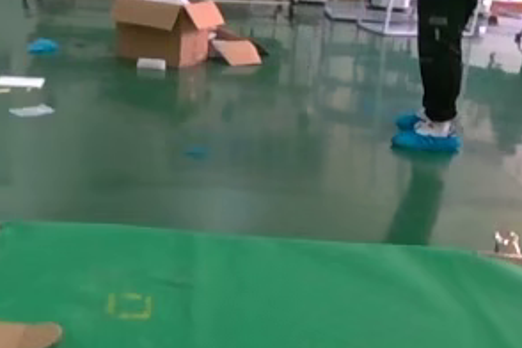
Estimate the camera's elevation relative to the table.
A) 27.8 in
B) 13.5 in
B
